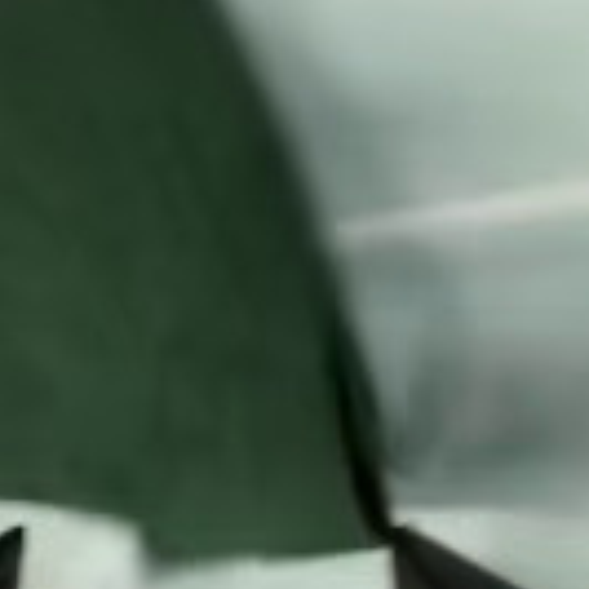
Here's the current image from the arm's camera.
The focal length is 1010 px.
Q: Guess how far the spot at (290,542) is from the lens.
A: 0.203 m from the camera.
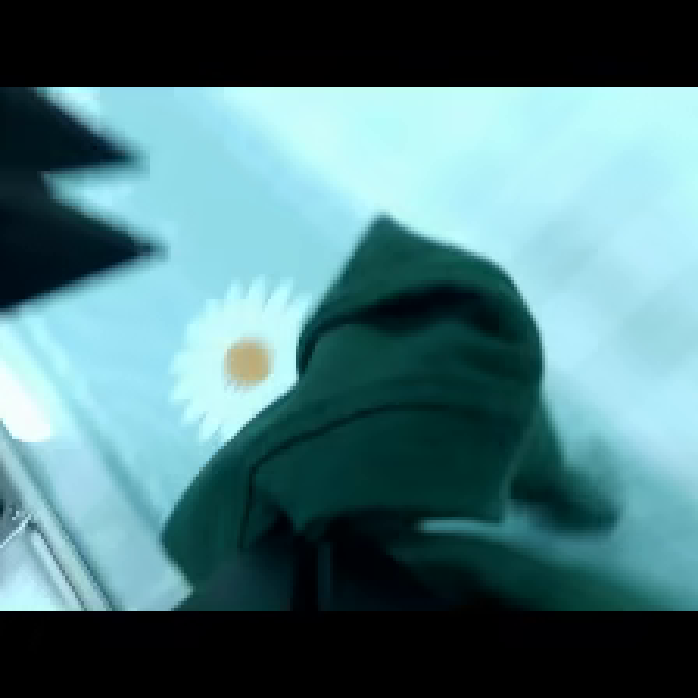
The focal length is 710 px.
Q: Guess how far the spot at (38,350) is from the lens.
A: 0.585 m from the camera.
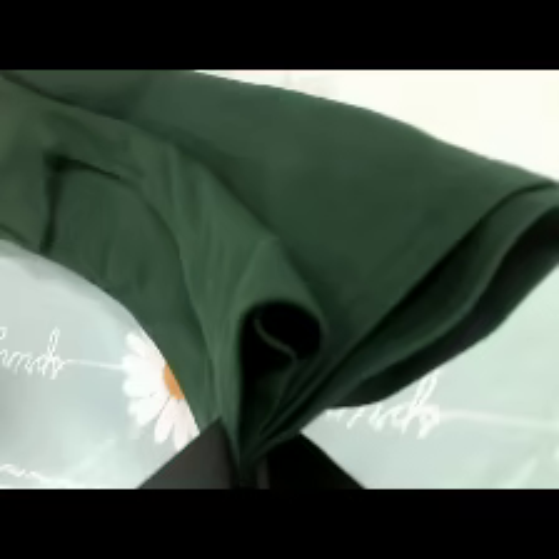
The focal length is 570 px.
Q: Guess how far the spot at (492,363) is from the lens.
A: 0.354 m from the camera.
